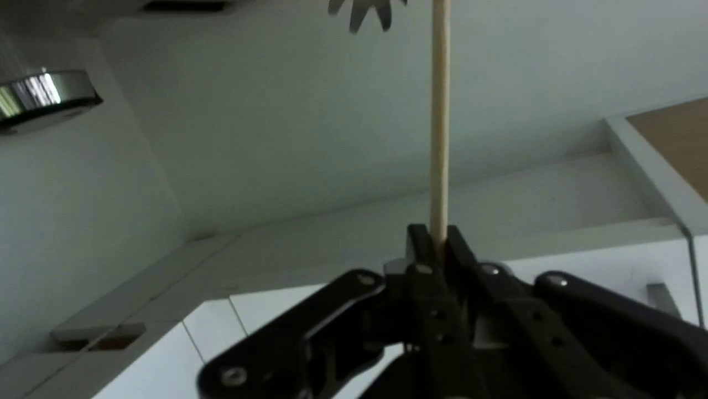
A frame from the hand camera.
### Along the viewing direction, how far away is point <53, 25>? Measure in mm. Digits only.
544

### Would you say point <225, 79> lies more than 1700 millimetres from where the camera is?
no

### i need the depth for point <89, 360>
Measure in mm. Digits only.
454

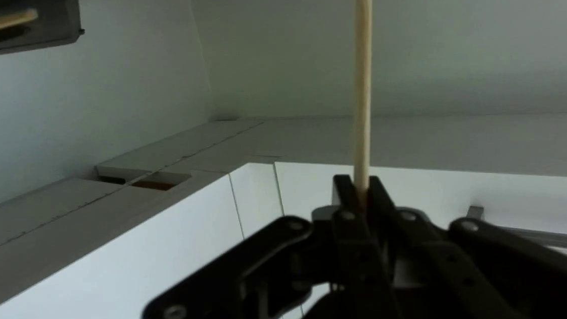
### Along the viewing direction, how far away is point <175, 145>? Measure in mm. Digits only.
667

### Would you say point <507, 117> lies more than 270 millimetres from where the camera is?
yes

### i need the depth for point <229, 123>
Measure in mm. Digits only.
775

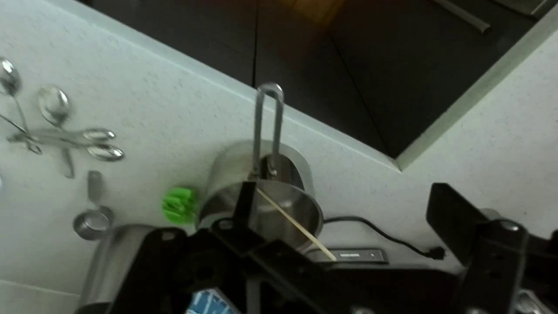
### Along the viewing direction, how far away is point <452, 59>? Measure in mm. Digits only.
537

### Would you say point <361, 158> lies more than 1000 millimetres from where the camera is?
no

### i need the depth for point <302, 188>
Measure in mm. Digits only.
422

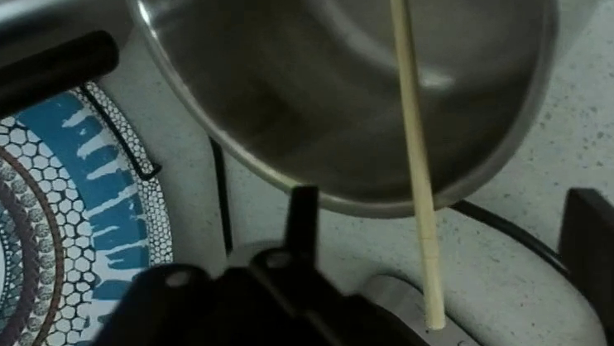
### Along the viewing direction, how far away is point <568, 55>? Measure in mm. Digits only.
264

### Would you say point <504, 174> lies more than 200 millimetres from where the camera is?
yes

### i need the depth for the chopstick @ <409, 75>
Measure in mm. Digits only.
212

